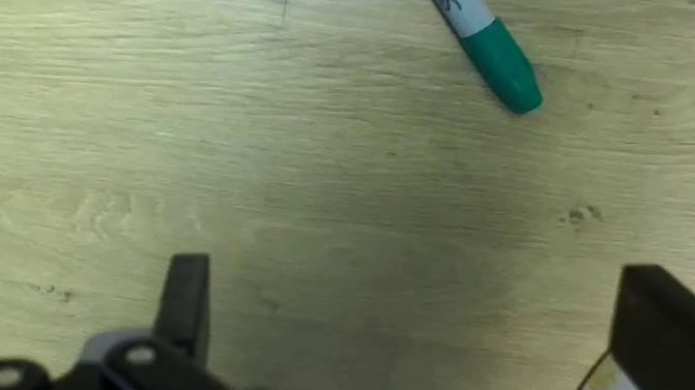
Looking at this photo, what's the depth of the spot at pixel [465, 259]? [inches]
It's about 17.7 inches away.
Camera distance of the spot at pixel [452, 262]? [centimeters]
It's roughly 44.9 centimeters from the lens.
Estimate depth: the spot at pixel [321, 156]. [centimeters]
I'd estimate 42.3 centimeters.
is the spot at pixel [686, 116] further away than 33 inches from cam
No.
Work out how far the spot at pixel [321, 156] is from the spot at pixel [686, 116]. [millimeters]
Around 194 millimeters.
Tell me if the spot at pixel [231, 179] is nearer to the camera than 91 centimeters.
Yes.
